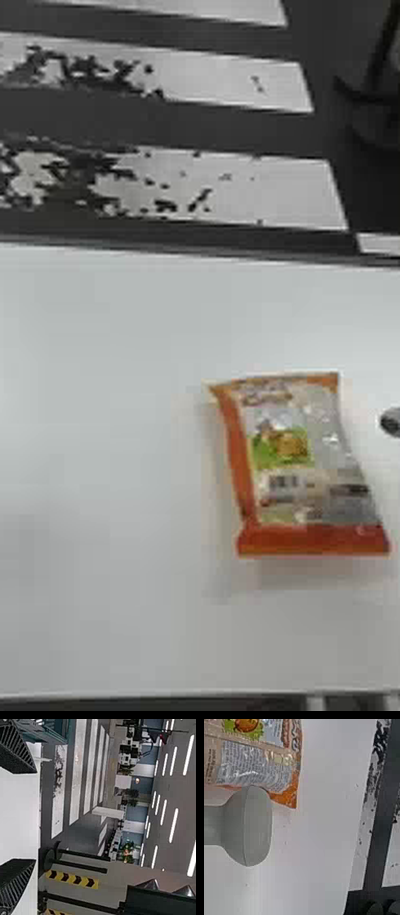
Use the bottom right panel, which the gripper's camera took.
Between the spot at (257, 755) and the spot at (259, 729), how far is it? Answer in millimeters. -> 31
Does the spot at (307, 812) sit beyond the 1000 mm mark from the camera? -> no
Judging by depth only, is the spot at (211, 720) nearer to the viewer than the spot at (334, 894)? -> yes
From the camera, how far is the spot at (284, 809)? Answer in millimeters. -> 397
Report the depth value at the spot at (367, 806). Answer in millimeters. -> 1958
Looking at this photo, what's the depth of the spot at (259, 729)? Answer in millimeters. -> 276
